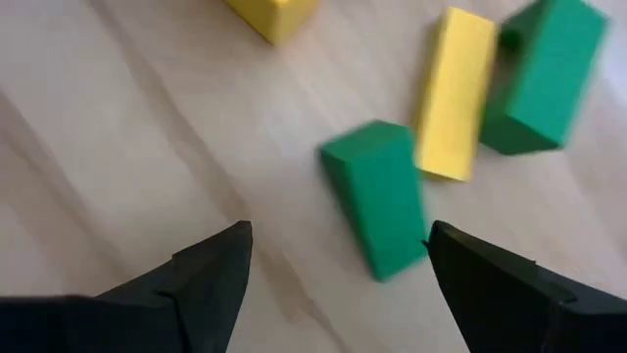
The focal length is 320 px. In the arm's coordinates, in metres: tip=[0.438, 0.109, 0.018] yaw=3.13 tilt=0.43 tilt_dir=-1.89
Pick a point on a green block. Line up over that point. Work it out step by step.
Green block: pixel (366, 156)
Where the gripper would land: (333, 224)
Offset right in the image: about 0.008 m
Offset up in the image: about 0.026 m
Image right, in the arm's axes = (cos(yaw), sin(yaw)) = (cos(3.13), sin(3.13)) = (-1.000, 0.012)
Image up, in the arm's axes = (-sin(yaw), cos(yaw)) = (-0.012, -1.000)
Move = offset right * image right + offset up * image up = 0.008 * (-1.000, 0.012) + 0.026 * (-0.012, -1.000) = (-0.008, -0.026) m
New position = tip + move = (0.438, 0.109) + (-0.008, -0.026) = (0.430, 0.083) m
Length of the move = sqrt((-0.008)^2 + (-0.026)^2) = 0.027 m
Already lined up (within 0.02 m)? 0.027 >= 0.02, so no
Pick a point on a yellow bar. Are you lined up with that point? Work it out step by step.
Yellow bar: pixel (452, 109)
Where the gripper would land: (333, 224)
Offset right in the image: about 0.048 m
Offset up in the image: about 0.049 m
Image right, in the arm's axes = (cos(yaw), sin(yaw)) = (cos(3.13), sin(3.13)) = (-1.000, 0.012)
Image up, in the arm's axes = (-sin(yaw), cos(yaw)) = (-0.012, -1.000)
Move = offset right * image right + offset up * image up = 0.048 * (-1.000, 0.012) + 0.049 * (-0.012, -1.000) = (-0.049, -0.048) m
New position = tip + move = (0.438, 0.109) + (-0.049, -0.048) = (0.389, 0.061) m
Length of the move = sqrt((-0.049)^2 + (-0.048)^2) = 0.069 m
Lined up (within 0.02 m)? 0.069 >= 0.02, so no
